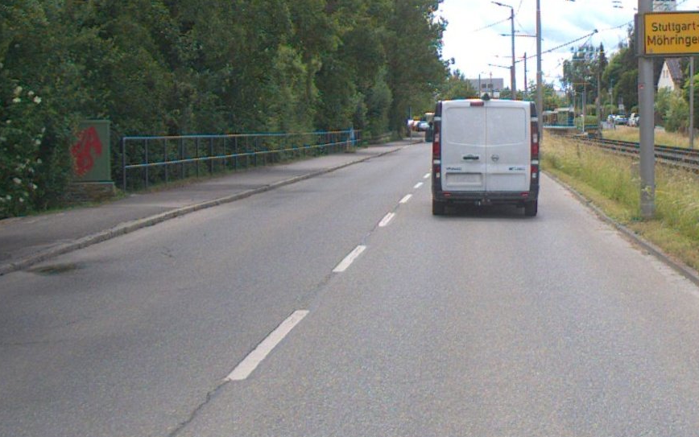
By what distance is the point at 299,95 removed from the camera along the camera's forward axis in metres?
56.4

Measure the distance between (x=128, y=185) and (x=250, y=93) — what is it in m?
15.1

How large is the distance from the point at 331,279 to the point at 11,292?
3092 millimetres

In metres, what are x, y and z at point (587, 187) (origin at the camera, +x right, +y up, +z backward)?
(5.49, 0.66, -29.74)

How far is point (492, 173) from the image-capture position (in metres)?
21.2

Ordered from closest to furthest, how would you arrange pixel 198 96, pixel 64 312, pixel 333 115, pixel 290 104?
1. pixel 64 312
2. pixel 198 96
3. pixel 290 104
4. pixel 333 115

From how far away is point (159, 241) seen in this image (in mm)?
18483

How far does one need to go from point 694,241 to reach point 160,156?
2096cm

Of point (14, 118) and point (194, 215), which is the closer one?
point (194, 215)

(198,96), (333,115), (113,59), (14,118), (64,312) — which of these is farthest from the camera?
(333,115)

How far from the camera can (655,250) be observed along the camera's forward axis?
16066mm

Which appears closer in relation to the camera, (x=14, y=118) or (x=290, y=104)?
(x=14, y=118)

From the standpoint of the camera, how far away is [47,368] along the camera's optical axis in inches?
350

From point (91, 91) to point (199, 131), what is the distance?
12.1 meters

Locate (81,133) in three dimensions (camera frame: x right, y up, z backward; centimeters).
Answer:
(-572, 176, -2892)

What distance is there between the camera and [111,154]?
29.1 metres

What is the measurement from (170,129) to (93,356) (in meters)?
27.1

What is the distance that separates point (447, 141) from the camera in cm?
2128

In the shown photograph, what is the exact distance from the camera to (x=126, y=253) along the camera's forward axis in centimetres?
1709

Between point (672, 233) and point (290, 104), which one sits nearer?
point (672, 233)

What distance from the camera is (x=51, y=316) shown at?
11.4 meters

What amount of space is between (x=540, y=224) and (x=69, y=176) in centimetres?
1120

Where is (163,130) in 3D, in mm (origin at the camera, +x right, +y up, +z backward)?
(-4715, 2164, -34150)
